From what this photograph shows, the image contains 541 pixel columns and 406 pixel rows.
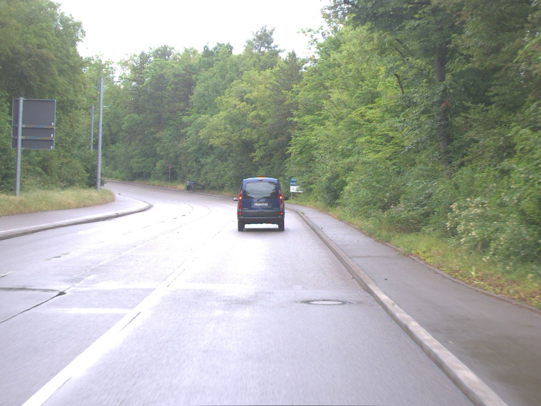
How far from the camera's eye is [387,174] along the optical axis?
43.1 meters

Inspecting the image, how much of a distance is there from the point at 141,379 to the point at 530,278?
892 cm

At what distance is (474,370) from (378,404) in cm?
128

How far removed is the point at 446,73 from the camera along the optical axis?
3122 cm

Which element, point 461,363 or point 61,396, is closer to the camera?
point 61,396

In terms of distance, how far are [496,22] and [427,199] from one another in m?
11.0

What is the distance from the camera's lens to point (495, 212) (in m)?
21.2

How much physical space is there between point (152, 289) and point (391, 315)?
4.75m

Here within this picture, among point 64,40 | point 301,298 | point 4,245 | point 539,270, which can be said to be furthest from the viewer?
point 64,40

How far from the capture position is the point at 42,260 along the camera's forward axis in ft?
78.9

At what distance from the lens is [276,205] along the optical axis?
1528 inches

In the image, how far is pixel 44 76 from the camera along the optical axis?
69822 mm

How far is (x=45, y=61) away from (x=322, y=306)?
5762 cm

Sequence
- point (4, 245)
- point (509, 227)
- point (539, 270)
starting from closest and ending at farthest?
point (539, 270) → point (509, 227) → point (4, 245)

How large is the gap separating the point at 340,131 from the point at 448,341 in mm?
57269

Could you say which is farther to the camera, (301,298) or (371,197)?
(371,197)

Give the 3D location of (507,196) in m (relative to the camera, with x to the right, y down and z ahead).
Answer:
(4.14, -0.11, 20.18)

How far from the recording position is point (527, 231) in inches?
700

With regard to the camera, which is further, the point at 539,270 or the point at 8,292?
the point at 8,292

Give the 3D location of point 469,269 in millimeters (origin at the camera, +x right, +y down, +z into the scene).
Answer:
(3259, 1088, 18959)

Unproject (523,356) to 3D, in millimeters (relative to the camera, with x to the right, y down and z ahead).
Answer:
(2251, 1358, 10287)

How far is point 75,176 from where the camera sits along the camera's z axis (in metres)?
72.1

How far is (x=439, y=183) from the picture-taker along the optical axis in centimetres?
3221
